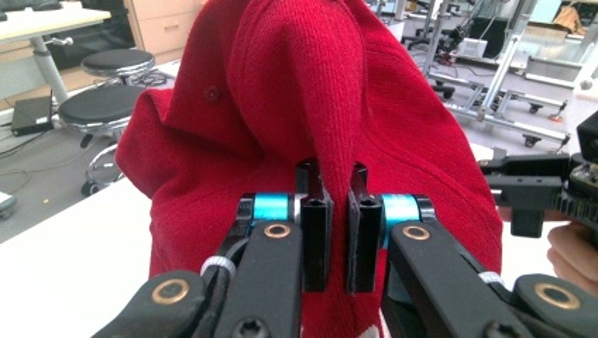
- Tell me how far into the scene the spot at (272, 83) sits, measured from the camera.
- 4.8 in
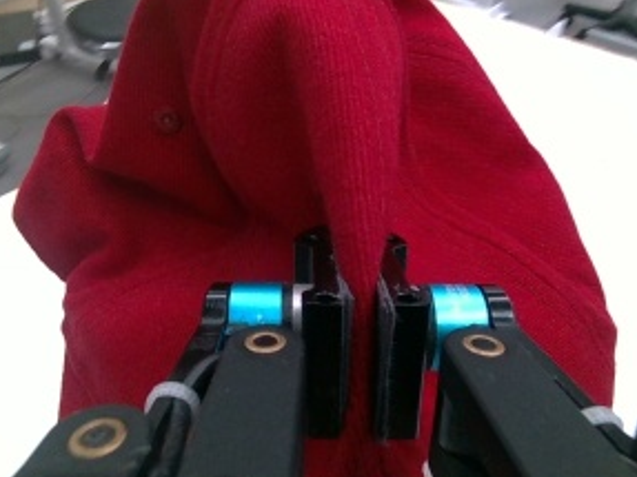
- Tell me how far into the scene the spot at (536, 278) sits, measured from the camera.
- 5.3 in
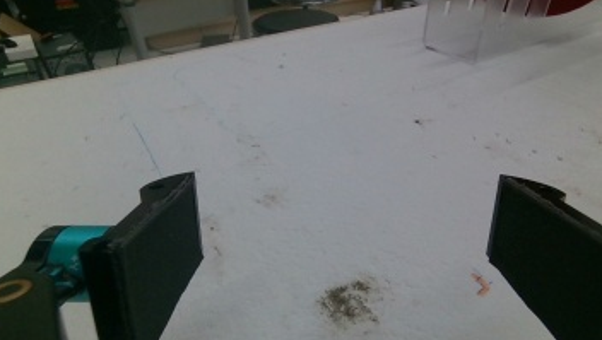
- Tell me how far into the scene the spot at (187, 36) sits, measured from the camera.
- 94.5 in
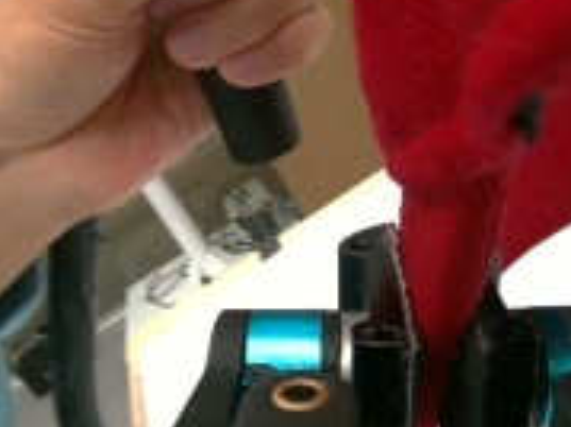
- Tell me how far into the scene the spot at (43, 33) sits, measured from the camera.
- 7.7 in
